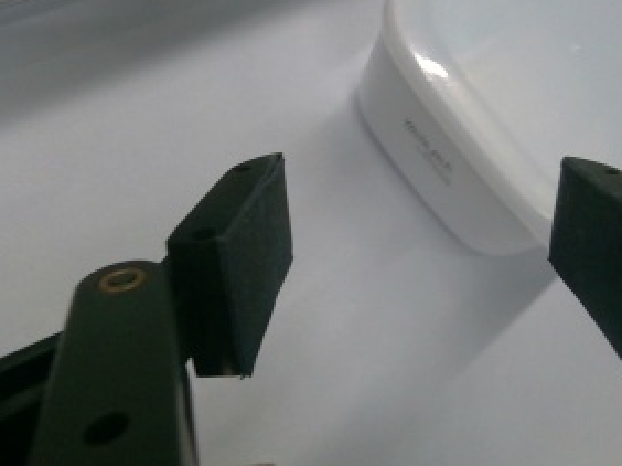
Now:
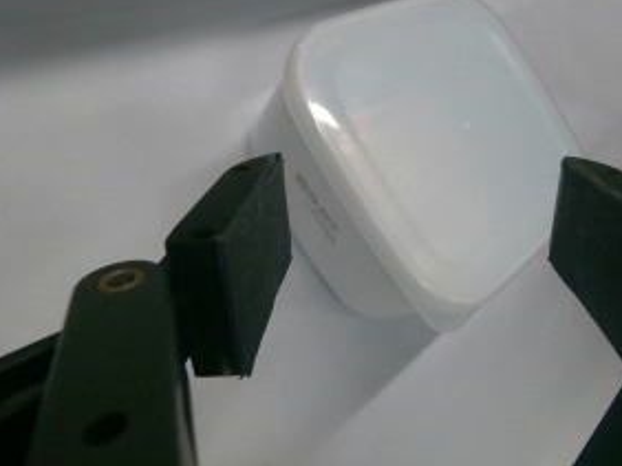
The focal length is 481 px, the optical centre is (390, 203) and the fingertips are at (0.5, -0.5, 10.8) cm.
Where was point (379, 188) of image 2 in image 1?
[491, 126]
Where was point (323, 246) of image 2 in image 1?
[437, 187]
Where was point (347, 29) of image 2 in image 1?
out of view
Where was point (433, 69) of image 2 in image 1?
out of view
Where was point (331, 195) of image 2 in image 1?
[443, 137]
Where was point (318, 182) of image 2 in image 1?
[428, 125]
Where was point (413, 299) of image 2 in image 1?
[537, 232]
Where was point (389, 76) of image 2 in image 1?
[490, 9]
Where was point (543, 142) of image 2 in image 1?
out of view
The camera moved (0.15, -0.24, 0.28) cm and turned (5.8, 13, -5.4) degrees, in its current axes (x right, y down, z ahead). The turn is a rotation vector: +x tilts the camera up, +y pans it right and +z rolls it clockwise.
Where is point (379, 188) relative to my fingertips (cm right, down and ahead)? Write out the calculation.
In image 1: (491, 126)
Lens distortion: small
Without the rotation = (491, 126) rotated by (-5.8, -13, 5.4) degrees = (384, 181)
Parallax in y = 181 - 188 = -7 px, too small to triangulate
Depth by eye: about 15.3 cm
Right of the camera = (x - centre x) * depth / focal length = (379 - 390) * 15.3 / 481 = -0.3 cm
Down from the camera = (y - centre y) * depth / focal length = (188 - 203) * 15.3 / 481 = -0.5 cm
From the fingertips = (right, down, depth) - fingertips = (-0.3, -0.5, 15.3) - (0.5, -0.5, 10.8) = (-0.8, 0.0, 4.5) cm
Between the fingers? no
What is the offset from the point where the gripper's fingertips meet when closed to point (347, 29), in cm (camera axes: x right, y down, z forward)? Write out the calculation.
In image 1: out of view, so can't triangulate
Depth by eye: about 16.7 cm
Right of the camera = (x - centre x) * depth / focal length = (347 - 390) * 16.7 / 481 = -1.5 cm
Down from the camera = (y - centre y) * depth / focal length = (29 - 203) * 16.7 / 481 = -6.0 cm
From the fingertips = (right, down, depth) - fingertips = (-1.5, -6.0, 16.7) - (0.5, -0.5, 10.8) = (-2.0, -5.5, 5.9) cm
Between the fingers? no
